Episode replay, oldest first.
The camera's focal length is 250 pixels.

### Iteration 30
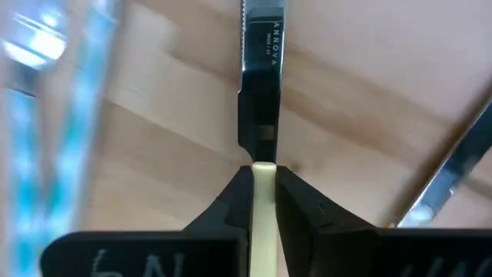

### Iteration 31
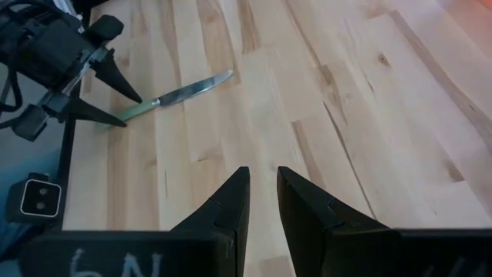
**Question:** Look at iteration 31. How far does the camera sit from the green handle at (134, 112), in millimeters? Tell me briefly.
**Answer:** The camera sees the green handle at (134, 112) at a depth of 366 mm.

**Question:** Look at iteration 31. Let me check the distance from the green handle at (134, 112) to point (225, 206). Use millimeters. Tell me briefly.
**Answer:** distance from the green handle at (134, 112) to point (225, 206) is roughly 338 mm

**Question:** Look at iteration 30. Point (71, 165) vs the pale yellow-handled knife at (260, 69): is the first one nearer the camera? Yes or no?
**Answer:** No.

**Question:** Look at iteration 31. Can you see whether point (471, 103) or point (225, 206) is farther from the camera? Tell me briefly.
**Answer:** Of the pair point (471, 103) and point (225, 206), the one farther out is point (471, 103).

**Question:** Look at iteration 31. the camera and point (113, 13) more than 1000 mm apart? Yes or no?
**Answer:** No.

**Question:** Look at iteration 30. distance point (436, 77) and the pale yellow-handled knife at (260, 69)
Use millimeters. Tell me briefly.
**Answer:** Measured point to point, point (436, 77) and the pale yellow-handled knife at (260, 69) are 78 mm apart.

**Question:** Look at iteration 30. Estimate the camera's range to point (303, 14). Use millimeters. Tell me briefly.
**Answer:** Relative to the camera, point (303, 14) sits at a depth of 105 mm.

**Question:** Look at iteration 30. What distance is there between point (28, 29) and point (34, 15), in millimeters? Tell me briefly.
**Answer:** Taking depth into account, point (28, 29) and point (34, 15) are 8 mm apart.

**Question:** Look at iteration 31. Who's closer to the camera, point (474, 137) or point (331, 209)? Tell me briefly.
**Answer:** Of point (331, 209) and point (474, 137), the one nearer the lens is point (331, 209).

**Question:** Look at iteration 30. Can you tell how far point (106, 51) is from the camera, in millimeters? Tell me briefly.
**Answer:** The distance from the camera to point (106, 51) is 117 mm.

